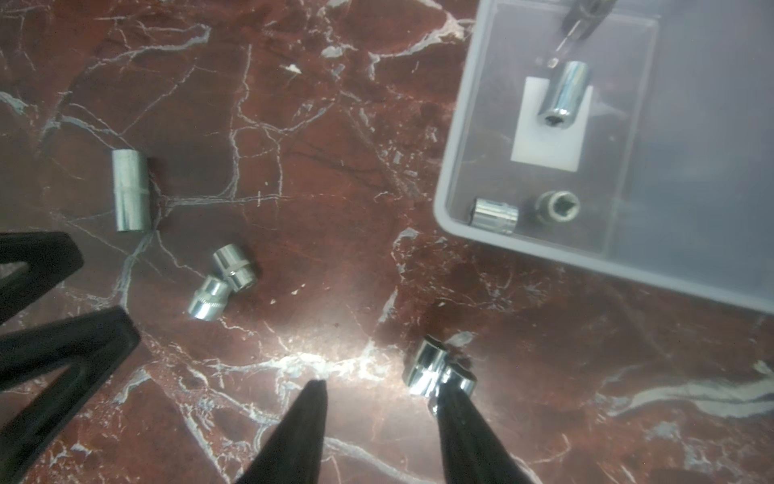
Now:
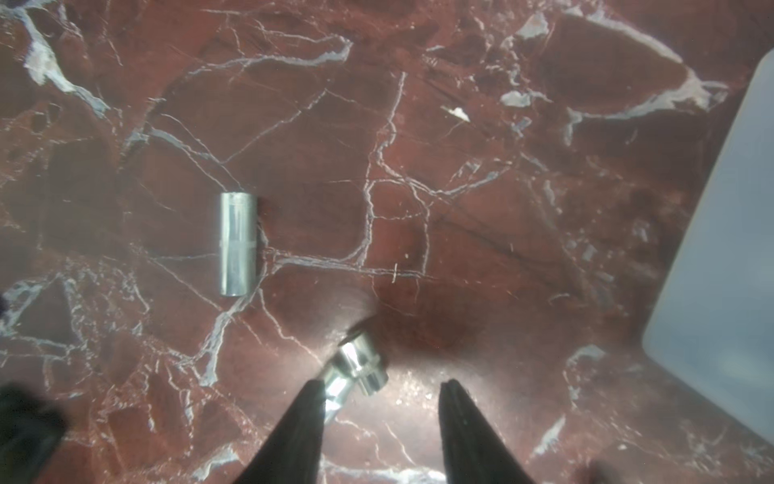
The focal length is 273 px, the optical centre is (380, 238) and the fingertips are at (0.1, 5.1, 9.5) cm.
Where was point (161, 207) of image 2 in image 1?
[74, 178]
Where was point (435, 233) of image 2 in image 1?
[285, 162]
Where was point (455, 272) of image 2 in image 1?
[303, 190]
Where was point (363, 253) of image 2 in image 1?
[234, 187]
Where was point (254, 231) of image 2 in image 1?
[145, 181]
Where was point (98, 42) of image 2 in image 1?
[16, 55]
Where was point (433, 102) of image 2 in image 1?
[273, 63]
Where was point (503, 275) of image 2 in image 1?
[338, 185]
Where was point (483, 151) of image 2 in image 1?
[314, 94]
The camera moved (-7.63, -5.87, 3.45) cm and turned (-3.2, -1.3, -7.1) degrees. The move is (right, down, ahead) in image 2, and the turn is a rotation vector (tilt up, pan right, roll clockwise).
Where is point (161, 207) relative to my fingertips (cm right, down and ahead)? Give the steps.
Same point in image 1: (74, 178)
Lens distortion: small
Without the rotation = (74, 178) rotated by (3.2, 1.3, 7.1) degrees = (93, 127)
Disparity in y = 127 - 207 = -80 px
Pixels from centre = 127 - 238 = -111 px
Depth = (focal length * move down - pixels from centre * move ahead) / disparity = (273 * (-5.87) - (-111) * 3.45) / (-80) = (-1602.51 - (-382.95)) / (-80) = -1219.56 / (-80) = 15.2 cm
Right of the camera = (x - centre x) * depth / focal length = (161 - 380) * 15.2 / 273 = -12.2 cm
Down from the camera = (y - centre y) * depth / focal length = (207 - 238) * 15.2 / 273 = -1.7 cm
From the fingertips = (right, down, depth) - fingertips = (-12.2, -1.7, 15.2) - (0.1, 5.1, 9.5) = (-12.3, -6.8, 5.7) cm
Between the fingers? no
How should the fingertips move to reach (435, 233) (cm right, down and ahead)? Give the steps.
Same point in image 1: (285, 162)
Lens distortion: small
Without the rotation = (285, 162) rotated by (3.2, 1.3, 7.1) degrees = (301, 135)
Disparity in x = 301 - 435 = -134 px
Pixels from centre = 301 - 380 = -79 px
Depth = (focal length * move right - pixels from centre * move ahead) / disparity = (273 * (-7.63) - (-79) * 3.45) / (-134) = (-2082.99 - (-272.55)) / (-134) = -1810.44 / (-134) = 13.5 cm
Right of the camera = (x - centre x) * depth / focal length = (435 - 380) * 13.5 / 273 = 2.7 cm
Down from the camera = (y - centre y) * depth / focal length = (233 - 238) * 13.5 / 273 = -0.2 cm
From the fingertips = (right, down, depth) - fingertips = (2.7, -0.2, 13.5) - (0.1, 5.1, 9.5) = (2.6, -5.3, 4.0) cm
Between the fingers? no
